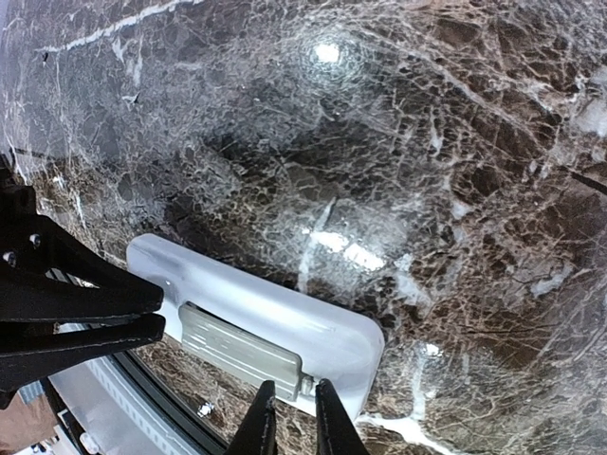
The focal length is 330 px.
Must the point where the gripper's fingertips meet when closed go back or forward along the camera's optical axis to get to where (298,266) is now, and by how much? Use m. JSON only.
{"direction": "forward", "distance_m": 0.028}

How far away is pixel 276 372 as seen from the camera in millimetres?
109

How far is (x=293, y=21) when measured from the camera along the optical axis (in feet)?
0.320

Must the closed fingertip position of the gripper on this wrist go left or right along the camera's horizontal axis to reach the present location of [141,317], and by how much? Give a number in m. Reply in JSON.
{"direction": "left", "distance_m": 0.064}

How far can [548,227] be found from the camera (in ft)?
0.244

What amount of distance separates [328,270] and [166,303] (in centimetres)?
7.4

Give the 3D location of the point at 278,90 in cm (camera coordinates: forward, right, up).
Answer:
(10.8, -0.6, 4.9)

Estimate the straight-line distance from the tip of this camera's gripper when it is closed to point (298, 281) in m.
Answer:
0.043

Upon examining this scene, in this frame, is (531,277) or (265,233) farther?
(265,233)

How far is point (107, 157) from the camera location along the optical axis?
17.4cm

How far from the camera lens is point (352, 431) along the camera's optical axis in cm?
6.4

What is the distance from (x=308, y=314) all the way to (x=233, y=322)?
0.030 m

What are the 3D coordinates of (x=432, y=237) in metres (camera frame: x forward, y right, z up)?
(0.094, 0.042, -0.003)

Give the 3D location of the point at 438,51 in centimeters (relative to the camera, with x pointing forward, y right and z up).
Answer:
(7.9, 4.2, 5.1)

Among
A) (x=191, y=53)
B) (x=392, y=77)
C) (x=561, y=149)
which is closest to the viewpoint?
(x=561, y=149)

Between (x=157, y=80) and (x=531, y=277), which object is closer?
(x=531, y=277)

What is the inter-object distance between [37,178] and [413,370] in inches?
14.17

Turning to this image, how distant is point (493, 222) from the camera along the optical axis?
0.083 metres

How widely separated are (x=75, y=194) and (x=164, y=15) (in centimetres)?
15.6

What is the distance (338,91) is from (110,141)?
0.143m

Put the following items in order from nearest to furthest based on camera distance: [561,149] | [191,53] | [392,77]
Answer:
[561,149]
[392,77]
[191,53]

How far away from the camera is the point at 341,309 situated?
0.106m

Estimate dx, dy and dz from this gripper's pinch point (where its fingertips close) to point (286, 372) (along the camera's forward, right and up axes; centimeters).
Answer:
(1.3, -0.3, 0.1)

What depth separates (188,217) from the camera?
5.73 inches

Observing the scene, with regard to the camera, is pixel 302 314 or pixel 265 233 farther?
pixel 265 233

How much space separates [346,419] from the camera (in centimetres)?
6.8

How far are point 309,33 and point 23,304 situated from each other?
135 mm
